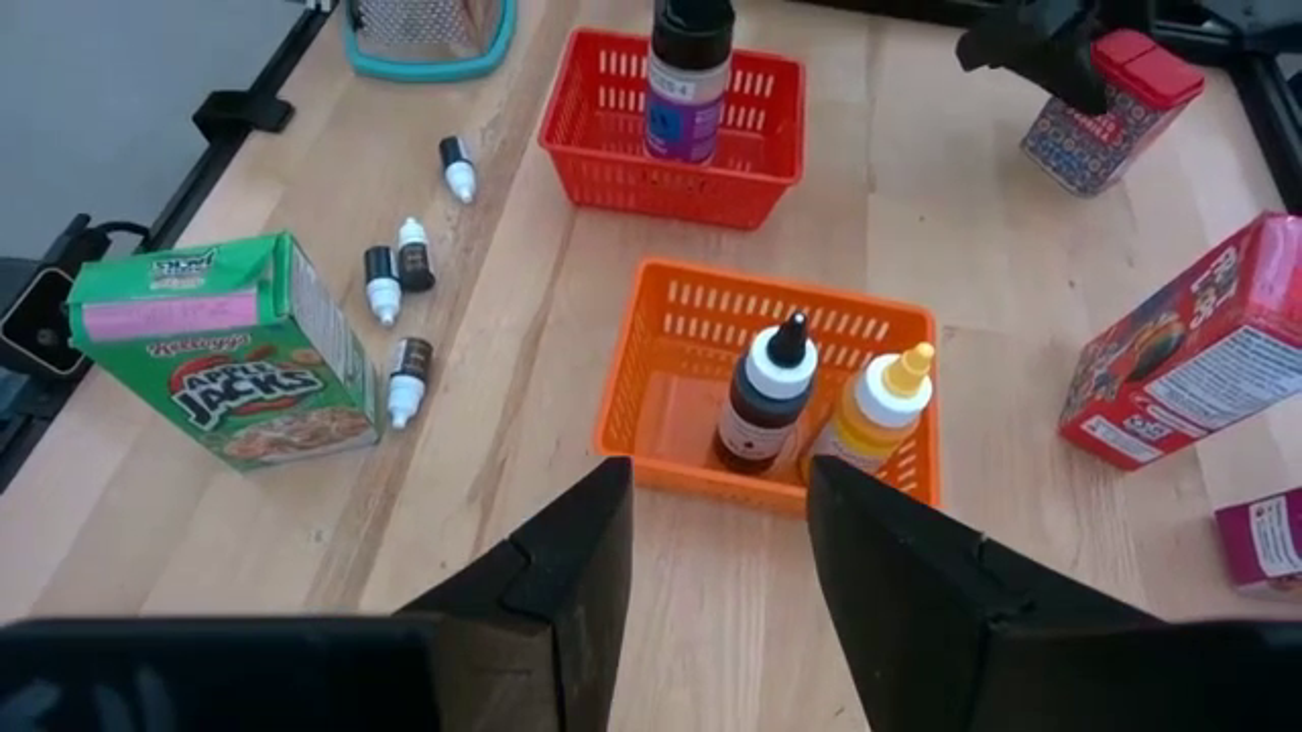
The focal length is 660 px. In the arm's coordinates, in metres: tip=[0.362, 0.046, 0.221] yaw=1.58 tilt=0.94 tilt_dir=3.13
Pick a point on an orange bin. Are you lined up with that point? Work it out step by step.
Orange bin: at (678, 371)
Going straight down, the gripper lands at: (659, 682)
Error right in the picture ≈ 0.009 m
Error up in the picture ≈ 0.159 m
Picture right, in the arm's axes = (cos(yaw), sin(yaw)) = (cos(1.58), sin(1.58)) = (-0.009, 1.000)
Picture up, in the arm's axes = (-sin(yaw), cos(yaw)) = (-1.000, -0.009)
Move = error right × picture right + error up × picture up = 0.009 × (-0.009, 1.000) + 0.159 × (-1.000, -0.009) = (-0.159, 0.008) m
New position = tip + move = (0.362, 0.046) + (-0.159, 0.008) = (0.203, 0.054) m
Distance to move = √((-0.159)² + 0.008²) = 0.159 m
Lined up (within 0.02 m)? 0.159 ≥ 0.02, so no
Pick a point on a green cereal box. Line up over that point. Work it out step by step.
Green cereal box: at (224, 356)
Going straight down, the gripper lands at: (659, 682)
Error right in the picture ≈ -0.172 m
Error up in the picture ≈ 0.096 m
Picture right, in the arm's axes = (cos(yaw), sin(yaw)) = (cos(1.58), sin(1.58)) = (-0.009, 1.000)
Picture up, in the arm's axes = (-sin(yaw), cos(yaw)) = (-1.000, -0.009)
Move = error right × picture right + error up × picture up = -0.172 × (-0.009, 1.000) + 0.096 × (-1.000, -0.009) = (-0.094, -0.173) m
New position = tip + move = (0.362, 0.046) + (-0.094, -0.173) = (0.268, -0.127) m
Distance to move = √((-0.094)² + (-0.173)²) = 0.197 m
Lined up before the move (within 0.02 m)? 0.197 ≥ 0.02, so no
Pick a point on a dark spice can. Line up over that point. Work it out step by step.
Dark spice can: at (688, 82)
Going straight down, the gripper lands at: (659, 682)
Error right in the picture ≈ 0.011 m
Error up in the picture ≈ 0.290 m
Picture right, in the arm's axes = (cos(yaw), sin(yaw)) = (cos(1.58), sin(1.58)) = (-0.009, 1.000)
Picture up, in the arm's axes = (-sin(yaw), cos(yaw)) = (-1.000, -0.009)
Move = error right × picture right + error up × picture up = 0.011 × (-0.009, 1.000) + 0.290 × (-1.000, -0.009) = (-0.290, 0.008) m
New position = tip + move = (0.362, 0.046) + (-0.290, 0.008) = (0.072, 0.054) m
Distance to move = √((-0.290)² + 0.008²) = 0.290 m
Lined up before the move (within 0.02 m)? 0.290 ≥ 0.02, so no
